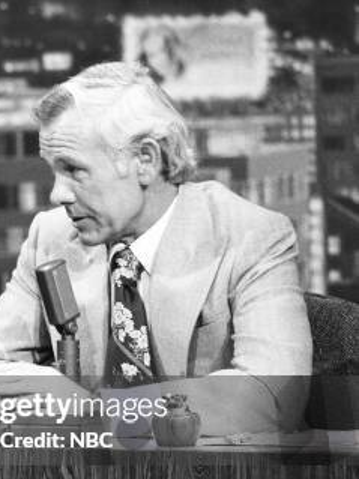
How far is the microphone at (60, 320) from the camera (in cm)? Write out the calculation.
Opposite edges: (49, 261), (78, 381)
Physical size parallel to the image plane ≈ 21.4 cm
Apparent size = √((78 - 49)² + (381 - 261)²) = 123 px
Focal length ≈ 3110 px
Distance = focal length · physical size / apparent size = 3110 · 21.4 / 123 = 541.1 cm
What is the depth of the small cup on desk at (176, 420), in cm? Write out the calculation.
Opposite edges: (176, 394), (176, 447)
Physical size parallel to the image plane ≈ 8.6 cm
Apparent size = 447 - 394 = 53 px
Distance = focal length · physical size / apparent size = 3110 · 8.6 / 53 = 504.6 cm
